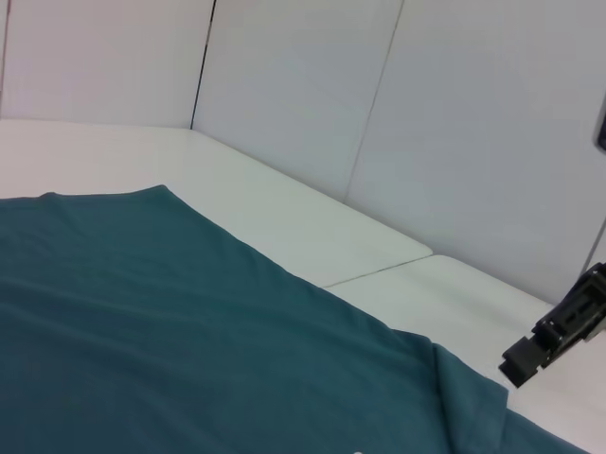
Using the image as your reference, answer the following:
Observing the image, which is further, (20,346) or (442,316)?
(442,316)

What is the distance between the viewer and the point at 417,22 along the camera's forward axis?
880 mm

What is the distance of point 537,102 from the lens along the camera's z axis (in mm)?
789

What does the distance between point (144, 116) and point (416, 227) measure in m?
0.547

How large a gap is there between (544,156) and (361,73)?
32.0 cm

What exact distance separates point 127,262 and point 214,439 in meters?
0.246

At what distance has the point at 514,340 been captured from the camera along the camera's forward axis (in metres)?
0.646

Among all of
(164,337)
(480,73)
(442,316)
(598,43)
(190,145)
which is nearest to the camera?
(164,337)

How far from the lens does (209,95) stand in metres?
1.146

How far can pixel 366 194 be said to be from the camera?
3.178ft

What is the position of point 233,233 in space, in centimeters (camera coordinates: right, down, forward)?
(-7.9, 0.3, 71.4)

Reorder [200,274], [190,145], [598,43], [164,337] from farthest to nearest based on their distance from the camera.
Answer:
[190,145]
[598,43]
[200,274]
[164,337]

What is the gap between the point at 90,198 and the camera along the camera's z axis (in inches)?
26.99

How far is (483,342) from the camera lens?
0.617 meters

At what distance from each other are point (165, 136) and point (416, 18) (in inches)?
19.13

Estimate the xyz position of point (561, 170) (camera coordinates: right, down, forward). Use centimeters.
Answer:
(35.4, -8.1, 77.9)

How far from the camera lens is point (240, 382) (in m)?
0.432

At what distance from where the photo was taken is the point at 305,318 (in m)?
0.549

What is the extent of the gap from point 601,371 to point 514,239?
24.2cm

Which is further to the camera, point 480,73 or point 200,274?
point 480,73

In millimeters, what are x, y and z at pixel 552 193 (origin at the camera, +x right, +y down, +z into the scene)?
(346, -51, 790)

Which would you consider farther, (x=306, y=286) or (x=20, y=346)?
(x=306, y=286)

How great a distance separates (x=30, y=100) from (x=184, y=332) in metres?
0.620
